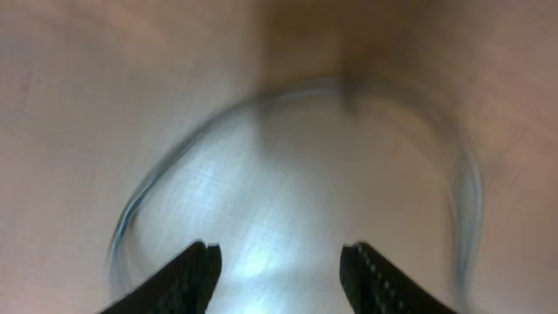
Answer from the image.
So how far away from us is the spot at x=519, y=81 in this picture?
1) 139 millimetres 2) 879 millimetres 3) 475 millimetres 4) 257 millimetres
1
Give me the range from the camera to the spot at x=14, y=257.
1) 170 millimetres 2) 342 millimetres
1
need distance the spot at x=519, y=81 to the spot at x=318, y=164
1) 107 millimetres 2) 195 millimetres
1
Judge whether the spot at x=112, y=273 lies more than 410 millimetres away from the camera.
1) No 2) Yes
1
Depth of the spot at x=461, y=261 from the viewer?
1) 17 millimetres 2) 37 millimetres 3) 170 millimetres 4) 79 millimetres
3
